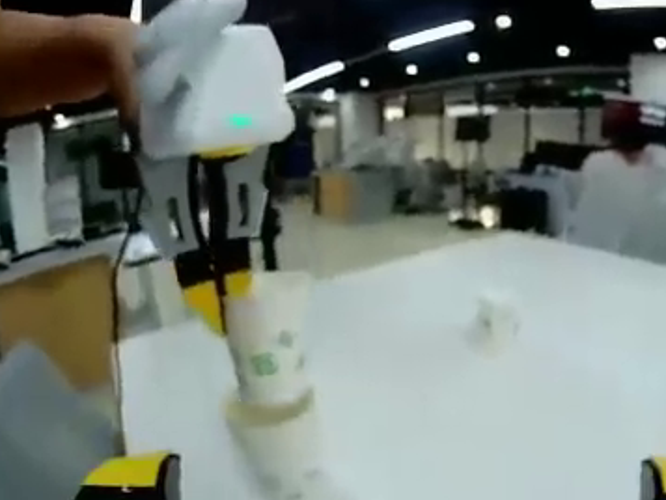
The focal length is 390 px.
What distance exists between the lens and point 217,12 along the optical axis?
13.7cm

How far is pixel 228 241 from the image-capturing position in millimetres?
243

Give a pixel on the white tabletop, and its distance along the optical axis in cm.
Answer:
[571,394], 37.8 cm

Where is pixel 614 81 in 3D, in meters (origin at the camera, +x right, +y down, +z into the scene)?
(3.759, -2.523, 4.131)

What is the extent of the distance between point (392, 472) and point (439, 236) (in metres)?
4.55

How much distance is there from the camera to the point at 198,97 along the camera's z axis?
0.15 meters

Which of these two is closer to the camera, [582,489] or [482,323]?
[582,489]

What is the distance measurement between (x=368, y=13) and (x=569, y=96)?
3.06 metres

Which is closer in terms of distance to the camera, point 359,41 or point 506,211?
point 506,211

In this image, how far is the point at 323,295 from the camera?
2.587ft

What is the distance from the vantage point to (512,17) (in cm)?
360.5

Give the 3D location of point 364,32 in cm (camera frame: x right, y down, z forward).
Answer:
(30.4, -293.3, 474.7)

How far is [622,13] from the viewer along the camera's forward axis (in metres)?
2.99

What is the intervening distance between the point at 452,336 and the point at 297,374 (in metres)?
0.36

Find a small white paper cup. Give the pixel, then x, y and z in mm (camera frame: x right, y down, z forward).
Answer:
(495,319), at (211, 91, 481)

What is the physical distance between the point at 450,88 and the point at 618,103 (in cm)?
363.9

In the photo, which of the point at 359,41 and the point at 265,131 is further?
the point at 359,41

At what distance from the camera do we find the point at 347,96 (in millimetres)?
6037

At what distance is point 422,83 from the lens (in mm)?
5683
